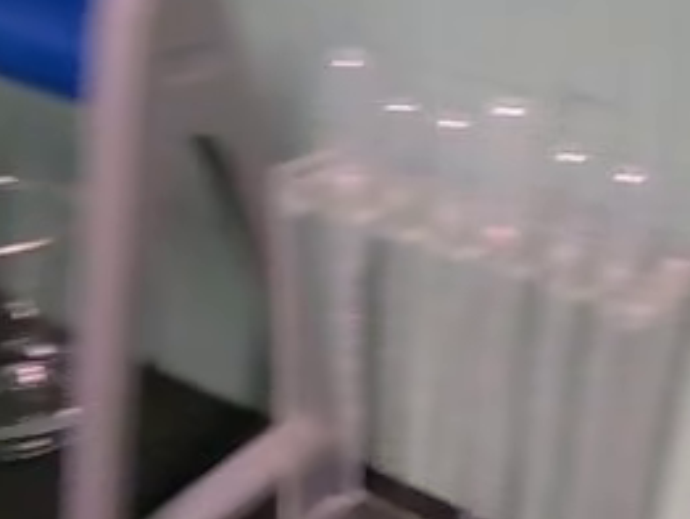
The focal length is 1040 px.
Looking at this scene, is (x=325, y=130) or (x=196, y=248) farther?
(x=196, y=248)

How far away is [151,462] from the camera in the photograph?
0.54 m

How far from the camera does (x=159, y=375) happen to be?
24.11 inches

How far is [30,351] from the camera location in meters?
0.53

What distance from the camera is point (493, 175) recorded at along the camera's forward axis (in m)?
0.36

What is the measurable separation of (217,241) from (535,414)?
0.639ft

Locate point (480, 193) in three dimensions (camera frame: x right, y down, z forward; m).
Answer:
(0.049, -0.023, 0.373)

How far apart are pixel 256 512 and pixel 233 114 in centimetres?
19.2

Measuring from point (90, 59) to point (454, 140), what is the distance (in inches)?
5.33

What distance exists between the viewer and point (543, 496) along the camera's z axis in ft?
1.53

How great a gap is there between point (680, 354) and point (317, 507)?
0.637 ft

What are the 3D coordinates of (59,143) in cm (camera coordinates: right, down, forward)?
(-15.5, -6.2, 62.3)

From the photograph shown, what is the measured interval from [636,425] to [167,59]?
0.21 meters

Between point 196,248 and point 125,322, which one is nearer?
point 125,322

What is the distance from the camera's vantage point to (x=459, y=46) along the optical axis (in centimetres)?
42.2

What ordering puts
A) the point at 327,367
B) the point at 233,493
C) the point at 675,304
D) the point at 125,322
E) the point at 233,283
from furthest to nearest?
the point at 233,283 → the point at 233,493 → the point at 327,367 → the point at 125,322 → the point at 675,304

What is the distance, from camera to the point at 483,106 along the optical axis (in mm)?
423

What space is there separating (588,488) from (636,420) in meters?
0.09

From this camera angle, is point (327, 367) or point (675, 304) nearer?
point (675, 304)

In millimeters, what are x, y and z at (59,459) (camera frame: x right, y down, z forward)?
(-141, 102, 543)

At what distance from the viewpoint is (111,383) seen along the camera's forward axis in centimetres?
41.5

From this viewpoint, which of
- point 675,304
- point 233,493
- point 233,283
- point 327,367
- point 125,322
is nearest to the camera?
point 675,304

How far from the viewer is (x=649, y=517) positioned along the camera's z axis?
0.42 meters
